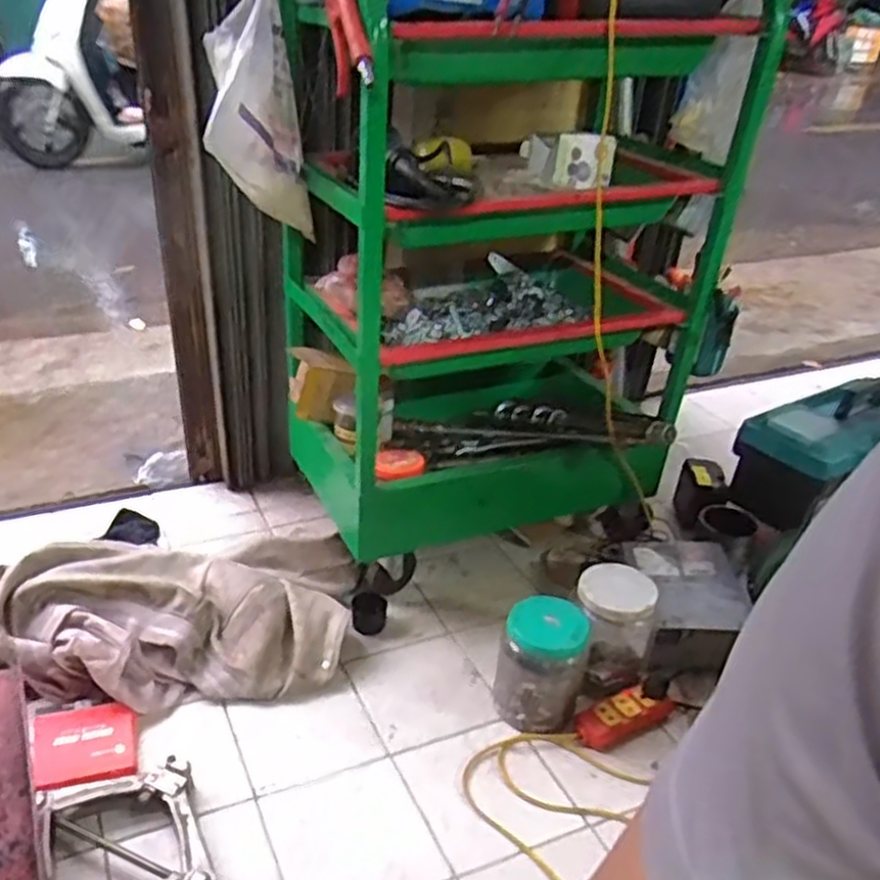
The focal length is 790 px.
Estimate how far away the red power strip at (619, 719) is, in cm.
117.0
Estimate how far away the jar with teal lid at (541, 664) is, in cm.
115.9
